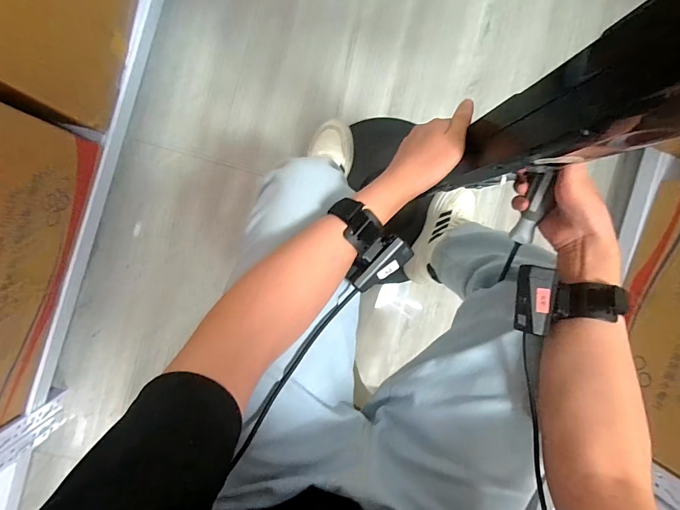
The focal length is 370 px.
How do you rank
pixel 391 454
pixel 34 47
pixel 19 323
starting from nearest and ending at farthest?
pixel 391 454 → pixel 34 47 → pixel 19 323

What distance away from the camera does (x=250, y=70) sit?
91.6 centimetres

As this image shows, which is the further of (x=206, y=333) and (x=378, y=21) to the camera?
(x=378, y=21)

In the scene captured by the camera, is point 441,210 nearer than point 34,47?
No

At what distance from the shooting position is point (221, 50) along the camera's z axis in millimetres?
911

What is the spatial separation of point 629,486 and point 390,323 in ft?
2.32

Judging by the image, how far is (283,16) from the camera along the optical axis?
3.041 ft

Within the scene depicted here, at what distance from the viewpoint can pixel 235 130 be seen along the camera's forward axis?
3.012ft

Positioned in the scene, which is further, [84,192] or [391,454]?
[84,192]

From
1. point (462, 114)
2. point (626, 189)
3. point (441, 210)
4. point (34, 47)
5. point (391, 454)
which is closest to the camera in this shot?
point (462, 114)

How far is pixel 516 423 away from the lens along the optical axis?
0.39 metres

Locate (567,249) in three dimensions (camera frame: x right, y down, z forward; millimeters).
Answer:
(241, -6, 388)

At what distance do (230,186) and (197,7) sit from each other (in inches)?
17.35

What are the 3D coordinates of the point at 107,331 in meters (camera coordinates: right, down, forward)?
(-0.589, 0.194, 0.928)

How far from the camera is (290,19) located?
0.93m

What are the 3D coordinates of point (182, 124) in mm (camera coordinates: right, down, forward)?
(-381, -316, 886)

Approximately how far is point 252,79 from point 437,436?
882 mm

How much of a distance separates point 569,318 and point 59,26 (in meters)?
0.83

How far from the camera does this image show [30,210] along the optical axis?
0.61m

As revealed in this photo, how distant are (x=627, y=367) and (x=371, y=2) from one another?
0.99 m

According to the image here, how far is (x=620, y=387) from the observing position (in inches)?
13.21

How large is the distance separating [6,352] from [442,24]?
121.4cm

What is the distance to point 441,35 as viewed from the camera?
96.4 centimetres
